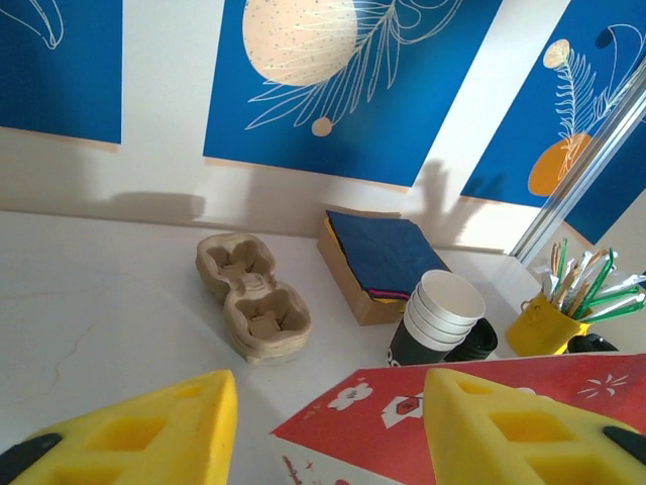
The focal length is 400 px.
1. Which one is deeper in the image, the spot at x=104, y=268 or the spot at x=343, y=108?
spot at x=343, y=108
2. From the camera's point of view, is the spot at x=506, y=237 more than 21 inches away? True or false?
true
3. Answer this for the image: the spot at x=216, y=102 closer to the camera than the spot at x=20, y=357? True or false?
false
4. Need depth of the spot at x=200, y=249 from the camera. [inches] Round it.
22
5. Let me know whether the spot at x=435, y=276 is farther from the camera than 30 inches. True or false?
false
